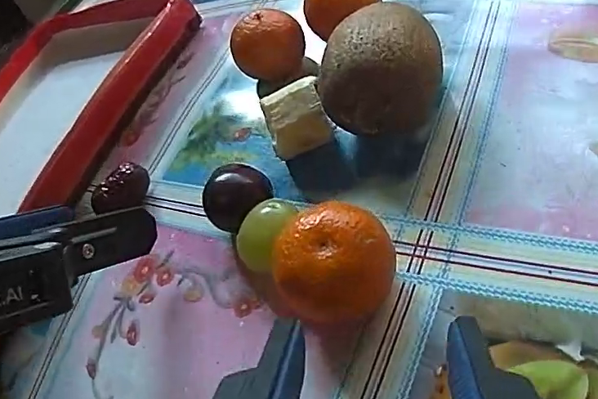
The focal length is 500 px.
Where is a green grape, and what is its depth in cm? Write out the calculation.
Pixel: (266, 219)
Endpoints: (246, 266), (278, 200)
Size in pixels = √((278 - 246)² + (266 - 200)²) = 73 px
True size ≈ 2.5 cm
Distance = focal length × true size / size in pixels = 500 × 2.5 / 73 = 17.1 cm
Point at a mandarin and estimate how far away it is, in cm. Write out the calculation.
Pixel: (335, 256)
Endpoints: (276, 284), (392, 243)
Size in pixels = √((392 - 276)² + (284 - 243)²) = 123 px
True size ≈ 3.6 cm
Distance = focal length × true size / size in pixels = 500 × 3.6 / 123 = 14.6 cm
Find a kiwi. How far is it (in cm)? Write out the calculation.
Pixel: (380, 68)
Endpoints: (322, 59), (441, 80)
Size in pixels = √((441 - 322)² + (80 - 59)²) = 121 px
True size ≈ 4.4 cm
Distance = focal length × true size / size in pixels = 500 × 4.4 / 121 = 18.2 cm
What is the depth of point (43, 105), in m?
0.32
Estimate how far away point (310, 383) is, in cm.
14.9
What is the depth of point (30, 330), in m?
0.20
